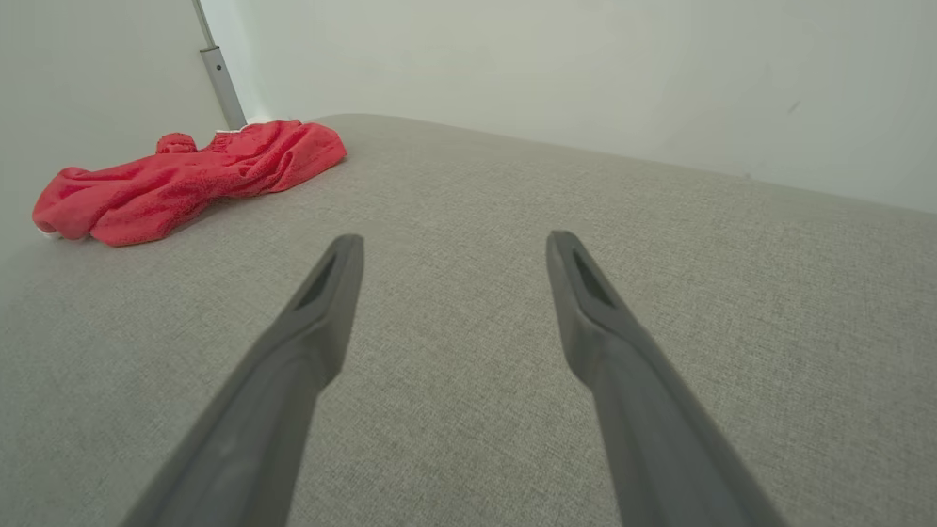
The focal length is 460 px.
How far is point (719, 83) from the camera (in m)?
0.500
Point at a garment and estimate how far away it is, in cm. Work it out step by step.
Position in the image: (178, 180)
Opposite edges: (39, 228), (332, 130)
Apparent size = sqrt((332 - 39)**2 + (228 - 130)**2) = 309 px
True size ~ 24.4 cm
Depth = focal length * true size / apparent size = 460 * 24.4 / 309 = 36.3 cm
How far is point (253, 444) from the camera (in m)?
0.060
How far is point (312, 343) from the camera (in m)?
0.080
